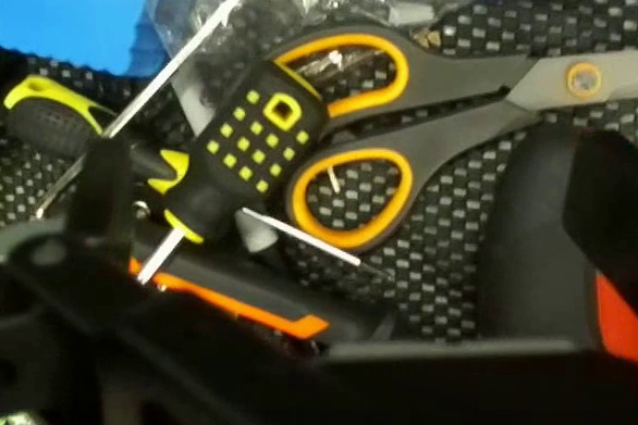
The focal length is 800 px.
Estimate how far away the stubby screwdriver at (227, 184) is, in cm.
29.3
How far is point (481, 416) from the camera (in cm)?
8.5
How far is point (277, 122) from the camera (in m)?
0.29
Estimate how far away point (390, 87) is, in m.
0.30
